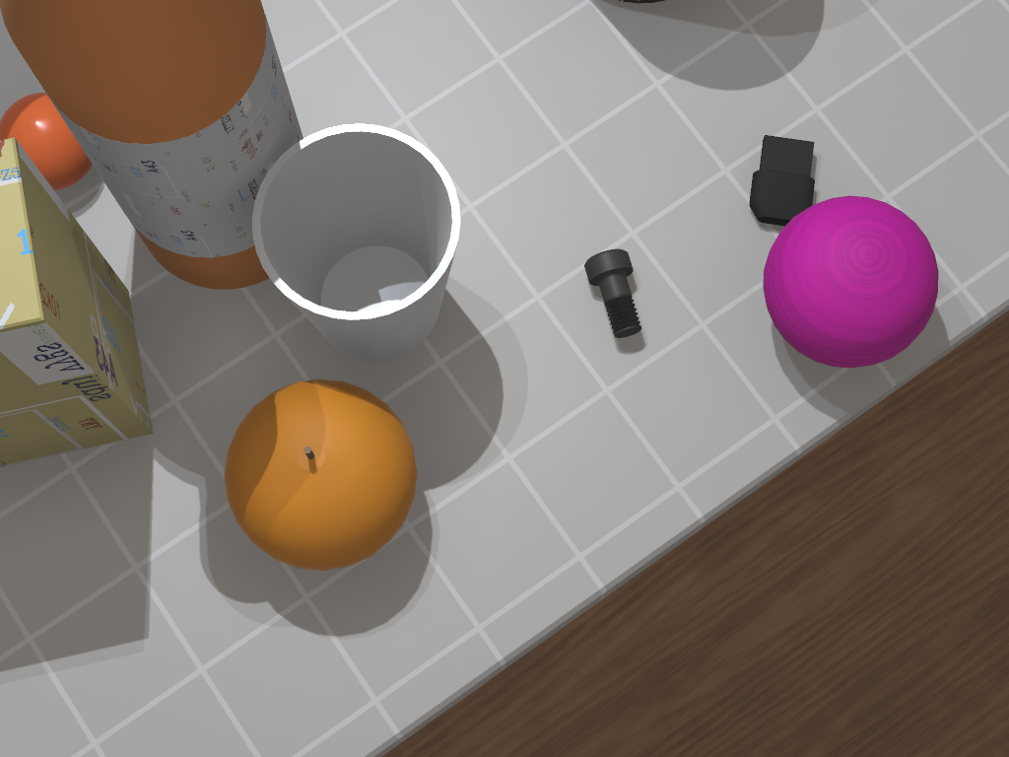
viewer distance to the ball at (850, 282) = 58 cm.
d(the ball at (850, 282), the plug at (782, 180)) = 8 cm.
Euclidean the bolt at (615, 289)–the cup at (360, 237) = 11 cm.
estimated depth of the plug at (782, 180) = 65 cm.
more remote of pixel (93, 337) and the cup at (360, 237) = The cup at (360, 237).
